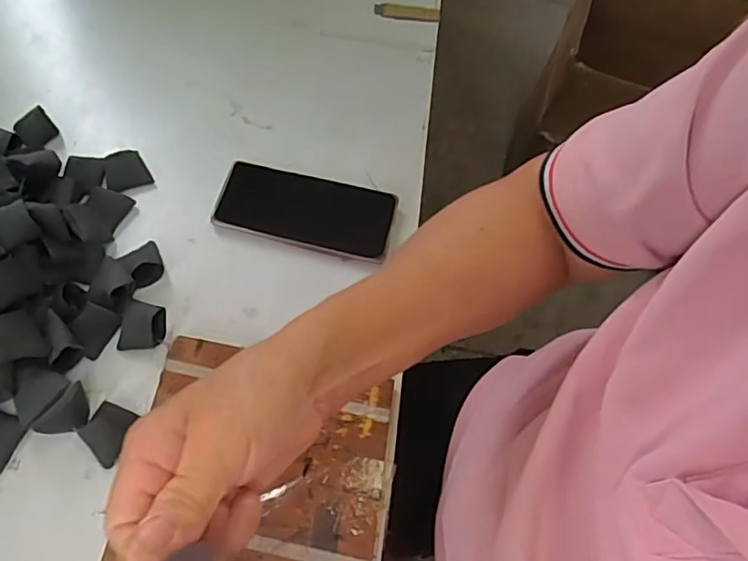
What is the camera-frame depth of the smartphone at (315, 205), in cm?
53.6
